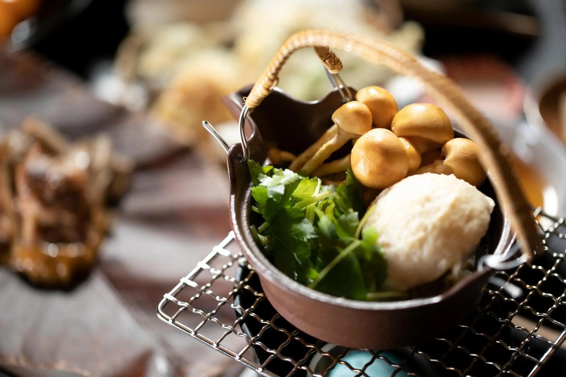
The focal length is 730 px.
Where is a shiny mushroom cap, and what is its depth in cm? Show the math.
Location: (423, 126)
Edge pixels: (393, 118), (453, 134)
Size in pixels = √((453 - 393)² + (134 - 118)²) = 62 px
Physical size ≈ 3.1 cm
Depth = focal length · physical size / size in pixels = 730 · 3.1 / 62 = 36.5 cm
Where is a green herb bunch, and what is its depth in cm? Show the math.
Location: (318, 233)
Edge pixels: (248, 163), (387, 297)
Size in pixels = √((387 - 248)² + (297 - 163)²) = 193 px
Physical size ≈ 9.3 cm
Depth = focal length · physical size / size in pixels = 730 · 9.3 / 193 = 35.2 cm
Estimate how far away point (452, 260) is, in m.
0.335
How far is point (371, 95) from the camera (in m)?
0.380
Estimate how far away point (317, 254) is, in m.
0.350
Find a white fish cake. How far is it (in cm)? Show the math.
Location: (428, 227)
Edge pixels: (385, 281), (475, 188)
Size in pixels = √((475 - 385)² + (281 - 188)²) = 129 px
Physical size ≈ 6.0 cm
Depth = focal length · physical size / size in pixels = 730 · 6.0 / 129 = 34.0 cm
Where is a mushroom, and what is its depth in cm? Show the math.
Location: (346, 131)
Edge pixels: (304, 174), (365, 105)
Size in pixels = √((365 - 304)² + (174 - 105)²) = 92 px
Physical size ≈ 4.7 cm
Depth = focal length · physical size / size in pixels = 730 · 4.7 / 92 = 37.3 cm
